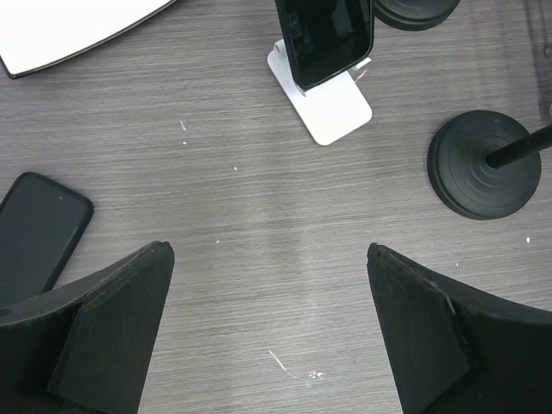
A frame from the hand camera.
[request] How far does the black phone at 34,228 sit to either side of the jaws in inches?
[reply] Left 8.5 in
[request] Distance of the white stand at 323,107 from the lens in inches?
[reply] 13.1 in
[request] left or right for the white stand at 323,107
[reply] Right
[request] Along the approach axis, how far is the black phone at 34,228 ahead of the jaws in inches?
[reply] 4.0 in
